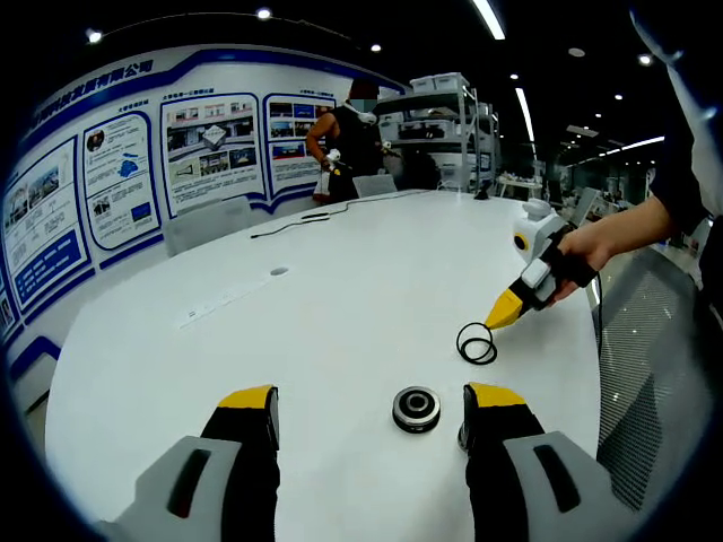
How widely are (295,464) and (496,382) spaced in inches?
8.24

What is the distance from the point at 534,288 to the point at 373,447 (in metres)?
0.226

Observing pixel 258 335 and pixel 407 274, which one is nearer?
pixel 258 335

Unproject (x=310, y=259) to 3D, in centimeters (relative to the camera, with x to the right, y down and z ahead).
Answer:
(-13.7, -4.2, 54.9)

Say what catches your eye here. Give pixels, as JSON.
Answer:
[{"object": "person", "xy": [350, 137]}]

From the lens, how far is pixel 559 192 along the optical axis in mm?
4049

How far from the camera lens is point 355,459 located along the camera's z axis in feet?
0.503

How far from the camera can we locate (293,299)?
38.8 cm

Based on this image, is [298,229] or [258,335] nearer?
[258,335]

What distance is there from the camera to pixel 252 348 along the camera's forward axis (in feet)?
0.919

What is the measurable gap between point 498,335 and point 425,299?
0.427 ft

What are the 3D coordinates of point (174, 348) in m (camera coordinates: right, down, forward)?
(-0.302, 0.111, 0.270)

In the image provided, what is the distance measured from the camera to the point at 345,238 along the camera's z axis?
2.206 feet

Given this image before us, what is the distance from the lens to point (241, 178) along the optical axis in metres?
1.800

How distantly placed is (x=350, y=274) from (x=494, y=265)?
300 millimetres

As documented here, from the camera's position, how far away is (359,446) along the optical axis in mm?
164

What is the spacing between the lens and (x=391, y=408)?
7.85 inches

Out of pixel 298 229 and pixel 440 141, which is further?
pixel 440 141
